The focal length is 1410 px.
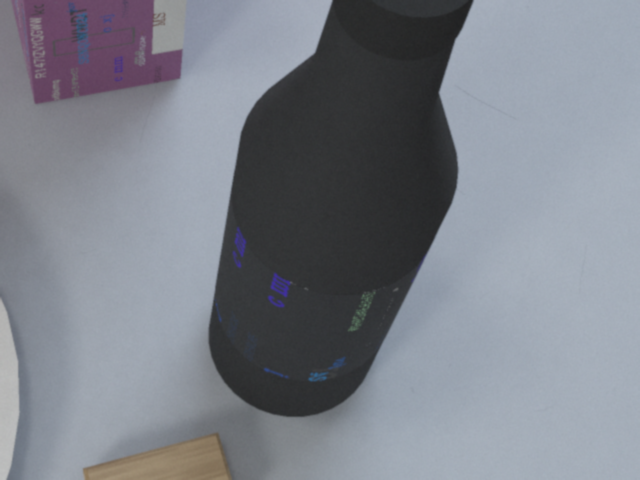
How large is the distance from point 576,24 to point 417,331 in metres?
0.153

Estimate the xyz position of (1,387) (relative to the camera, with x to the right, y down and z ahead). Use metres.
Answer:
(-0.106, 0.049, 0.469)

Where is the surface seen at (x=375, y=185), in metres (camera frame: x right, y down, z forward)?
(0.014, -0.013, 0.349)

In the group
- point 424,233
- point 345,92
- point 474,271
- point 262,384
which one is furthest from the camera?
point 474,271

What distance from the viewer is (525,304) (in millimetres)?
522

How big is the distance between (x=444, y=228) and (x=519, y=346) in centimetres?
5.3

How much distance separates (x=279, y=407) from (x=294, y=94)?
16.4 cm

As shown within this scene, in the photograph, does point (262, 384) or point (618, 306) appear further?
point (618, 306)

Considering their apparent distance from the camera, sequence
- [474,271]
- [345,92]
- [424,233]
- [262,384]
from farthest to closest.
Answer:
[474,271] > [262,384] > [424,233] > [345,92]

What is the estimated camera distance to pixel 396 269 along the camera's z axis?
382mm

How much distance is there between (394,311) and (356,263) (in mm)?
62

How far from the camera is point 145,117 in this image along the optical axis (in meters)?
0.534

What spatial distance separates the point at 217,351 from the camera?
1.587ft

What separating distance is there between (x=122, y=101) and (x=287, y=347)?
0.488 feet

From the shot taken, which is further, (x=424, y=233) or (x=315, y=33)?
(x=315, y=33)

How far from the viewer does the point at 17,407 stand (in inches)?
18.36

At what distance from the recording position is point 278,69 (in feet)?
1.803

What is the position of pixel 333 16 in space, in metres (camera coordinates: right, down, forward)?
(0.003, -0.049, 0.313)

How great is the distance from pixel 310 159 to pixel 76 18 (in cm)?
16.8

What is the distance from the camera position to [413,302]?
1.696 feet

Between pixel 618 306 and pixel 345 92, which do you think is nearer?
pixel 345 92

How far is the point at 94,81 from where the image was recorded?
20.70 inches

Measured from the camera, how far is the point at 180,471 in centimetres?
46.8
